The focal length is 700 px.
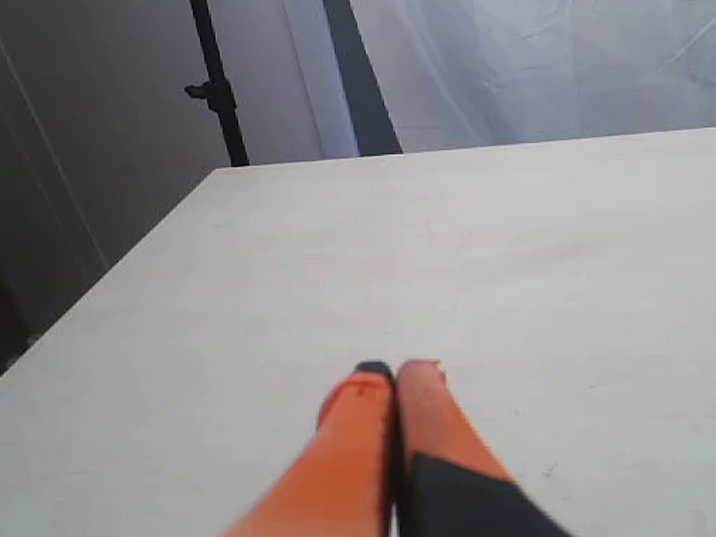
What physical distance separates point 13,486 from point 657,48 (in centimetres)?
72.2

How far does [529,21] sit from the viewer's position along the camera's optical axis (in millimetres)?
769

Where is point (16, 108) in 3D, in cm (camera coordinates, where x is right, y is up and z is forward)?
(-64.2, 30.3, 134.2)

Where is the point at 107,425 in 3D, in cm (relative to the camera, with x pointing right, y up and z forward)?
(-15.4, -9.6, 44.9)

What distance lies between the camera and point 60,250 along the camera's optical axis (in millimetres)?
1530

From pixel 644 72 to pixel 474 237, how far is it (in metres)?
0.371

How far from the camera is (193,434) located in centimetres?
42.4

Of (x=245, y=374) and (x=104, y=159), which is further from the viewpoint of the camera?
(x=104, y=159)

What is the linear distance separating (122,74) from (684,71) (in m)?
0.911

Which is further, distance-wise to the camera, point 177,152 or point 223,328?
point 177,152

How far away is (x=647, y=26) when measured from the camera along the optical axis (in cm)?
74.0

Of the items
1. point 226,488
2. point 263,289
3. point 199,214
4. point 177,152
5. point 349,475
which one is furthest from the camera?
point 177,152

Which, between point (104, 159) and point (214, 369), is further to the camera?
point (104, 159)

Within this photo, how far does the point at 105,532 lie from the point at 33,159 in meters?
1.196

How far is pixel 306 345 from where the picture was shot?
18.73 inches

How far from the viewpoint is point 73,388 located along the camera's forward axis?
491mm

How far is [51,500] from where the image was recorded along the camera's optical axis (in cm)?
40.4

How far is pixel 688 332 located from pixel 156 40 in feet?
3.308

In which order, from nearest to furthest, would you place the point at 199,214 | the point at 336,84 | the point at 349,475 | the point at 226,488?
the point at 349,475
the point at 226,488
the point at 199,214
the point at 336,84

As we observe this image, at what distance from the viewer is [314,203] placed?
2.186ft

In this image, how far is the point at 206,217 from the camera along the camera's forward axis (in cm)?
68.7

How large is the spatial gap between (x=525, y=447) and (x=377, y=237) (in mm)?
261

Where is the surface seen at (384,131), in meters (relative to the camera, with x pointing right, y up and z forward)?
(0.041, 0.209, 1.047)
